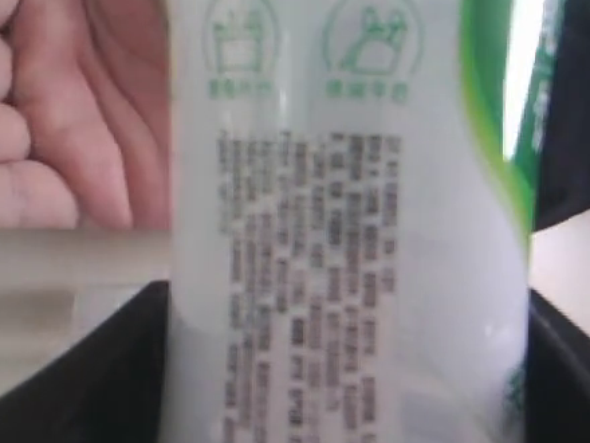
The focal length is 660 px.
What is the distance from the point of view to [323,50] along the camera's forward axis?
79mm

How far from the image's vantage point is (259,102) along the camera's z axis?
0.082 m

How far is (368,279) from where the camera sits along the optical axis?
0.262 ft

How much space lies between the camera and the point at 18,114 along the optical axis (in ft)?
0.587

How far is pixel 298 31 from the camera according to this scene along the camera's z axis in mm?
79

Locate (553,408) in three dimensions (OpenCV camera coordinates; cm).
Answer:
(3.5, 2.5, 9.2)

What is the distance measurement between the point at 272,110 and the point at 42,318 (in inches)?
7.58

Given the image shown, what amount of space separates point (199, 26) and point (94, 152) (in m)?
0.110

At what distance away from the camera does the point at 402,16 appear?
0.250 ft

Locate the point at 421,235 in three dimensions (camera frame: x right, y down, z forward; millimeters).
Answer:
(15, 2, 79)

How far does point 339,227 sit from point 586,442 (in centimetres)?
4.0

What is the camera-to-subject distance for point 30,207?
0.178m

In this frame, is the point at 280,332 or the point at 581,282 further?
the point at 581,282

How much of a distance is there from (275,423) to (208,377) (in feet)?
0.034

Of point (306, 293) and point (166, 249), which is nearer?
point (306, 293)

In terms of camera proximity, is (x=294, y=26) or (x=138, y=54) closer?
(x=294, y=26)

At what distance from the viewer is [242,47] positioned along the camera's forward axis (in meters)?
0.082
